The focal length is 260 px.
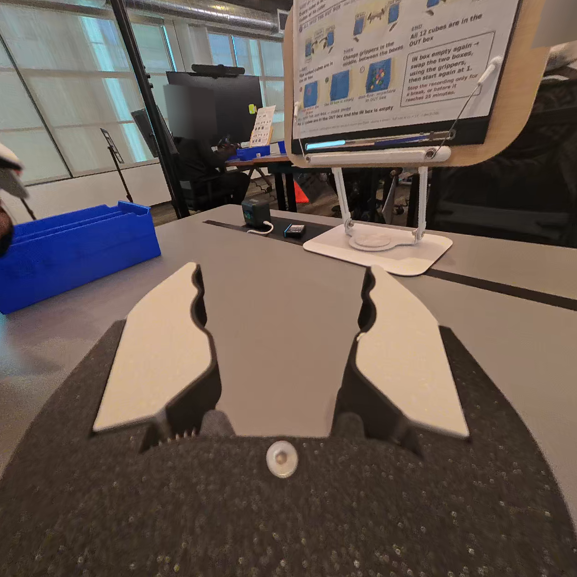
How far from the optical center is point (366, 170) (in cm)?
220.4

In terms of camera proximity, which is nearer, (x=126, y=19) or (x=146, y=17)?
(x=126, y=19)

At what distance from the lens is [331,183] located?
2.50 meters

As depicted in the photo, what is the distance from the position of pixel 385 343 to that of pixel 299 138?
449mm

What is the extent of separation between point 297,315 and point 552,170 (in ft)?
3.29

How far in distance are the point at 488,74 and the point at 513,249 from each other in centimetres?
25.8

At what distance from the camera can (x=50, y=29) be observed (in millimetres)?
3382

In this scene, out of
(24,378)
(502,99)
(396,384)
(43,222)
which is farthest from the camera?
(43,222)

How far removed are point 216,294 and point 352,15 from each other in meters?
0.41

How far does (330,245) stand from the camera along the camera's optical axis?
1.599 ft

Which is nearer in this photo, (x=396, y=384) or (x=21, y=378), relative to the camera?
(x=396, y=384)

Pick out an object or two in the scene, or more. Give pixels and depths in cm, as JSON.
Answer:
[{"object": "box", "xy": [74, 254], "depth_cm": 44.0}, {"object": "white stand", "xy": [378, 247], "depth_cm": 44.5}]

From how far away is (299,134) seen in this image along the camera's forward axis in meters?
0.43

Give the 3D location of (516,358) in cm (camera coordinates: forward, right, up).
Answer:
(23.3, 20.2, -6.2)

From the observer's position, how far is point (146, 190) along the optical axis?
184.04 inches

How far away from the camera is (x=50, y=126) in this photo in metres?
3.65

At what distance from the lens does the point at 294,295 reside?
362mm

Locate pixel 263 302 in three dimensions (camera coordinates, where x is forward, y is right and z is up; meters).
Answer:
(0.357, -0.035, -0.018)
